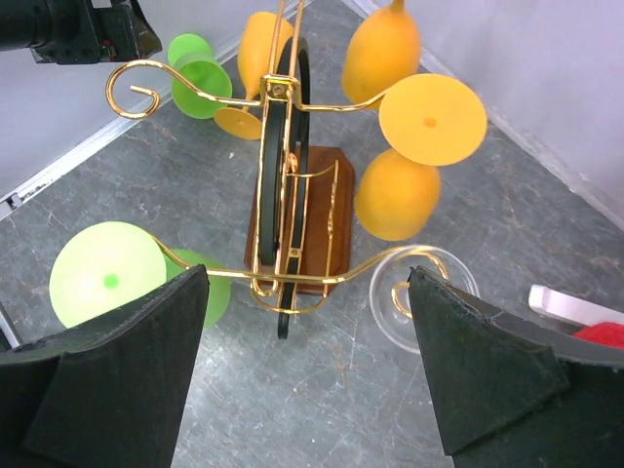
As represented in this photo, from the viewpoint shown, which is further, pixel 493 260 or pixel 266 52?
pixel 266 52

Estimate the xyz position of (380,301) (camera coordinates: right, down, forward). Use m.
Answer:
(0.045, 0.043, 0.248)

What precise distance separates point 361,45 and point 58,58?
316 mm

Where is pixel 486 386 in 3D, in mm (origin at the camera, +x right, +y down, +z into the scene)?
(39, 34, 85)

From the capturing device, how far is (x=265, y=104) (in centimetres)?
25.0

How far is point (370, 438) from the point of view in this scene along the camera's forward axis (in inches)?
17.46

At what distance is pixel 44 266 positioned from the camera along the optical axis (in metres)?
0.529

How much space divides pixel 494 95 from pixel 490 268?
0.249 m

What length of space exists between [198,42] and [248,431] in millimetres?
600

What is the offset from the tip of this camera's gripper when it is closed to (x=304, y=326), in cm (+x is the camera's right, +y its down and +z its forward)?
(-0.7, 9.9, 33.8)

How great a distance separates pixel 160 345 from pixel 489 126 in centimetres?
58.7

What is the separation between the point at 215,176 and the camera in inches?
22.02

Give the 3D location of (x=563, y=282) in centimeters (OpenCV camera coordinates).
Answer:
(32.6, 6.1, 48.9)

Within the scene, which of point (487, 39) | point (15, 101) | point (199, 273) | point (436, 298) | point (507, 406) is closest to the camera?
point (507, 406)

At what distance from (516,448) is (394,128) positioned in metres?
0.225

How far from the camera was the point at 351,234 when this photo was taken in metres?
0.523

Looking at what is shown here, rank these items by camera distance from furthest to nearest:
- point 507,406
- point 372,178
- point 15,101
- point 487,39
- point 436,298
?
point 15,101 → point 487,39 → point 372,178 → point 436,298 → point 507,406

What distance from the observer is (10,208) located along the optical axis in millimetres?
581

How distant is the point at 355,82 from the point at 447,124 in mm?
174

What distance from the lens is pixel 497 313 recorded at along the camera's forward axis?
9.7cm

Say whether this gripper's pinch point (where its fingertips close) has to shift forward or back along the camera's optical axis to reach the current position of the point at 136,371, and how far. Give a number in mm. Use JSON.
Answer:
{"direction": "back", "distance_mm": 61}

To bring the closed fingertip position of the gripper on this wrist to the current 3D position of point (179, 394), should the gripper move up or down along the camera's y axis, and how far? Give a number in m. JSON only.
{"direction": "down", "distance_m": 0.033}

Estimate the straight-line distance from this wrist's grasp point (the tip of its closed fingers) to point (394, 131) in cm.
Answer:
15.9

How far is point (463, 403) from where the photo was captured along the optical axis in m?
0.098

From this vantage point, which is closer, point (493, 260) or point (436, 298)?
point (436, 298)

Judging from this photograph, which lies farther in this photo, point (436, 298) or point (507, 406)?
point (436, 298)

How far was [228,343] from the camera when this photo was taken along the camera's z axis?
0.485 meters
